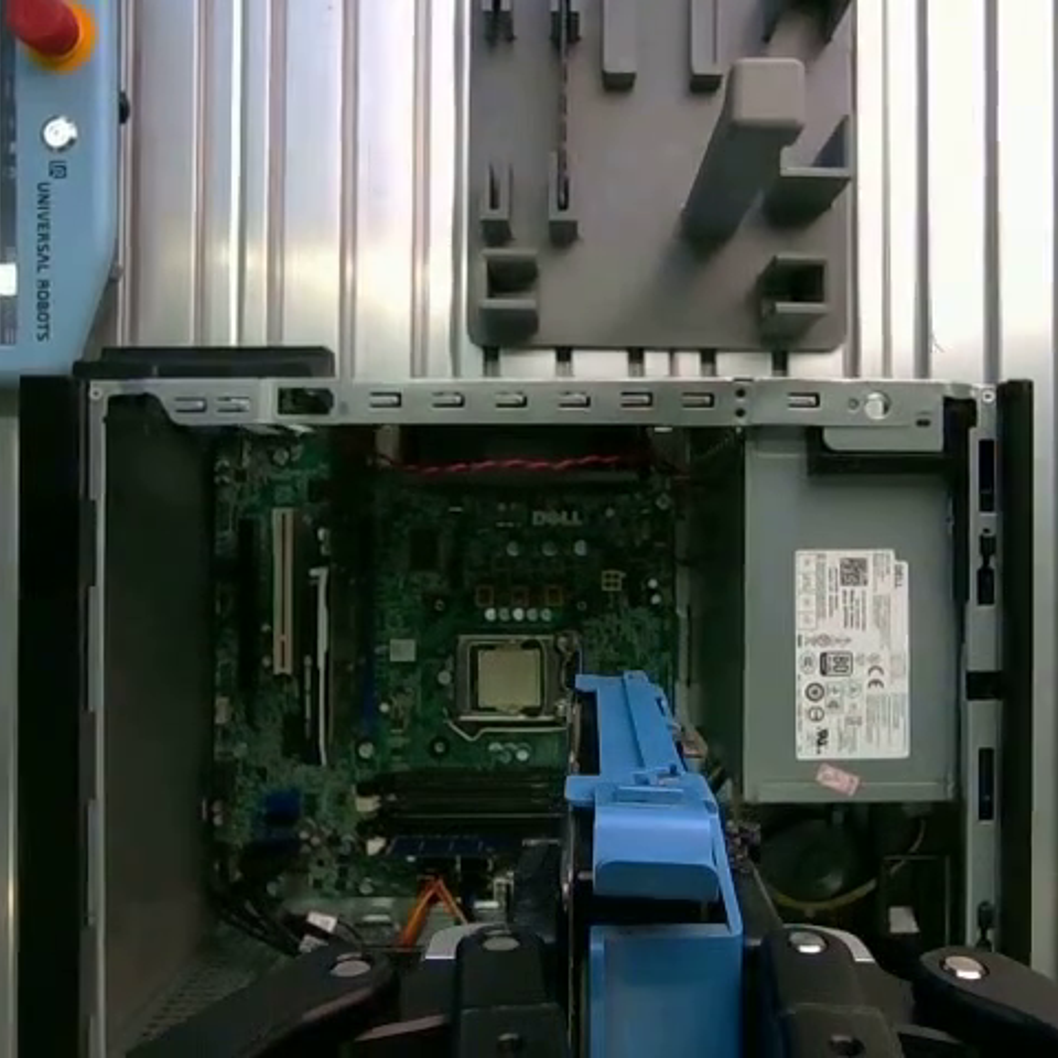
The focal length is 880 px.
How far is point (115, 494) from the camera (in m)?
0.320
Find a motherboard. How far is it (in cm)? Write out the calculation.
Pixel: (415, 611)
Endpoints: (217, 664), (673, 673)
Size in pixels = √((673 - 217)² + (673 - 664)²) = 456 px
Real size ≈ 24.0 cm
Depth = focal length · real size / size in pixels = 880 · 24.0 / 456 = 46.3 cm
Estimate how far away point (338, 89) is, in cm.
47.5
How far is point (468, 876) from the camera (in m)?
0.444
